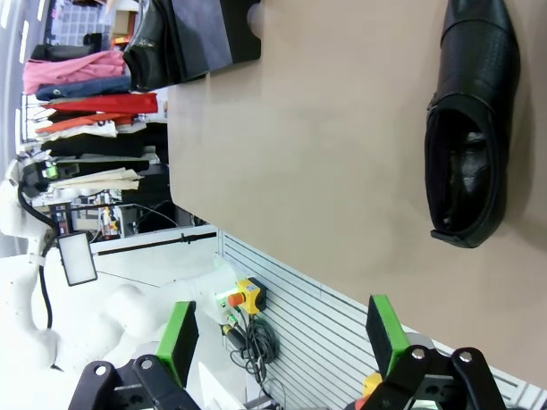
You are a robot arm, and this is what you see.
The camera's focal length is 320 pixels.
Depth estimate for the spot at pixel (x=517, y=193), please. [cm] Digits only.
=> 25.6
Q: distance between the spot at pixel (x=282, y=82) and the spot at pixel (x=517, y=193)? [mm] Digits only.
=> 402
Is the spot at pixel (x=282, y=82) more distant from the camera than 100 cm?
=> No
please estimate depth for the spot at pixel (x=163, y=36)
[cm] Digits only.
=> 68.2
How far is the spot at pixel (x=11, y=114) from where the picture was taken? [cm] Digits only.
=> 467.3
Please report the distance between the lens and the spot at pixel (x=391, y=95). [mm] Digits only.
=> 364
